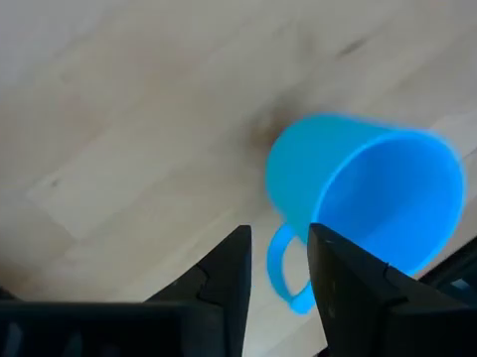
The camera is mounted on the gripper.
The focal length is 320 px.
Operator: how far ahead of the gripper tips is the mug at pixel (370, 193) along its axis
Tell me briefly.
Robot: About 11.3 centimeters, forward only.
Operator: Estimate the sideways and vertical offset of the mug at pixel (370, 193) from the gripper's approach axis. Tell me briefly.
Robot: Shift 7.9 centimeters to the right and 3.0 centimeters down.
